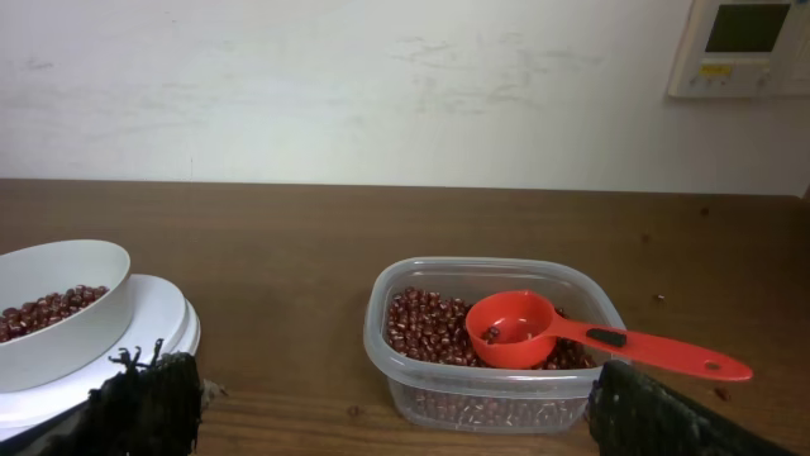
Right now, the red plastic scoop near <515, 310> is 21.4 cm from the gripper tips.
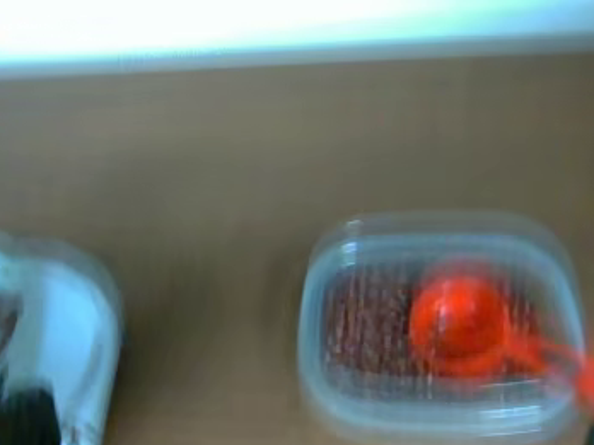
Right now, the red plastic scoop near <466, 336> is 25.4 cm from the gripper tips.
